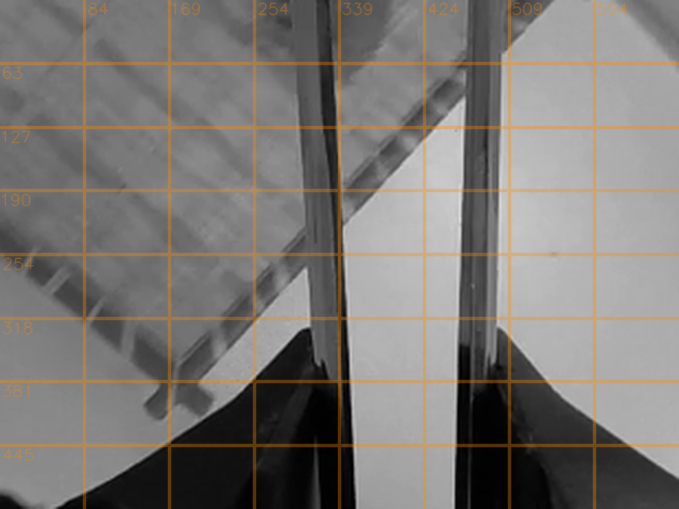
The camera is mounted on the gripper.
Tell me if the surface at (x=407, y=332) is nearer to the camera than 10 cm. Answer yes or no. No.
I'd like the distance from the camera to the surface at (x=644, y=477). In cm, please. About 8 cm.
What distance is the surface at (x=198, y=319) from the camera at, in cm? About 31 cm.
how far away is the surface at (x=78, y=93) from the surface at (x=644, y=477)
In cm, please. About 26 cm.
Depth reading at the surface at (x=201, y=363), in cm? About 31 cm.
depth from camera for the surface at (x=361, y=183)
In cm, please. About 30 cm.
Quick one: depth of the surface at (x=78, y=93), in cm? About 29 cm.
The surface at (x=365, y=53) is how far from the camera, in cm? About 29 cm.
